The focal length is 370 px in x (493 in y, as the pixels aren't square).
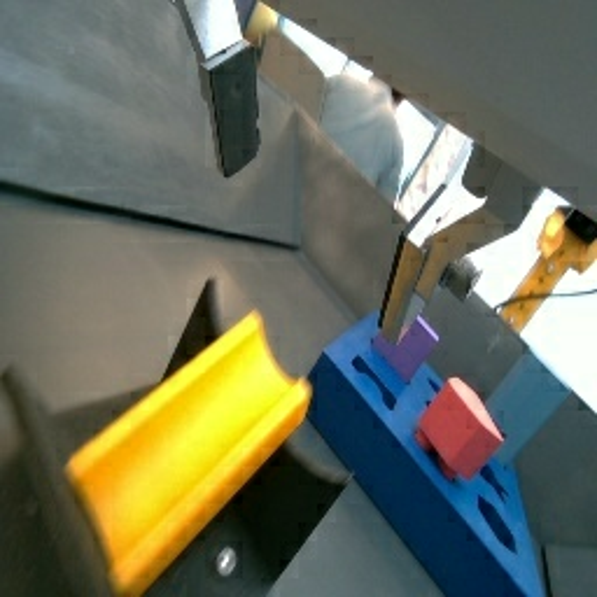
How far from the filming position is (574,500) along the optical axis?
47.3cm

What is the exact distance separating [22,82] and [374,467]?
1.231 feet

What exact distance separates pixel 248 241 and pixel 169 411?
379mm

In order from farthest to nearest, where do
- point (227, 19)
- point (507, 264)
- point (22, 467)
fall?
point (507, 264) → point (22, 467) → point (227, 19)

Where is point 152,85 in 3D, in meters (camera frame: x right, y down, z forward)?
(-0.154, -0.178, 0.400)

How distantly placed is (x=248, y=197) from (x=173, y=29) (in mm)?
184

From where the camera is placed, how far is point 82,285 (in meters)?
0.268

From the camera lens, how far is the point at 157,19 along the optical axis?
414 mm

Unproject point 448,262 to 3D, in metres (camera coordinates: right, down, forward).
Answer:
(0.049, -0.008, 0.112)

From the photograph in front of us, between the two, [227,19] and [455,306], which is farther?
[455,306]

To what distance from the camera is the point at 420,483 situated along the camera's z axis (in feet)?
0.989

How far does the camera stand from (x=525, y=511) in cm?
49.6

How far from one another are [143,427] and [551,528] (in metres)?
0.554

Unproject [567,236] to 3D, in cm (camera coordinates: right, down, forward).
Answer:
(40.6, -6.8, 53.0)

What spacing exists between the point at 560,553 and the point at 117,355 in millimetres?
554

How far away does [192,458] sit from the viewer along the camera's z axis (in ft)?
0.564

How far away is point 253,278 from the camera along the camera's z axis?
0.463 meters

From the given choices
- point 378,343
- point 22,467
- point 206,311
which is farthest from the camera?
point 378,343

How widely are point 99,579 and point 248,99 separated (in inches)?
5.82

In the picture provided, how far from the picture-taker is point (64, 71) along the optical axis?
1.039 feet

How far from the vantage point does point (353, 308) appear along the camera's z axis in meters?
0.623

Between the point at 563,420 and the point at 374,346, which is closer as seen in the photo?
the point at 374,346

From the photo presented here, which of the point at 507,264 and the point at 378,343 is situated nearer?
the point at 378,343
